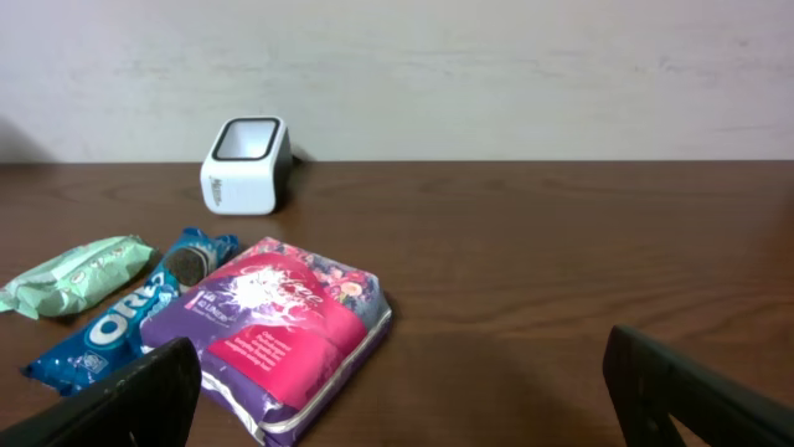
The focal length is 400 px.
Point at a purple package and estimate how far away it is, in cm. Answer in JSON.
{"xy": [282, 318], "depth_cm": 25.5}
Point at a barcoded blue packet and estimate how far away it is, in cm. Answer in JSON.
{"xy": [101, 348], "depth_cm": 27.5}
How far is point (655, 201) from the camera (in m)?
0.484
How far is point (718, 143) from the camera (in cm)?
56.8
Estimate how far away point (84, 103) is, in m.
0.595
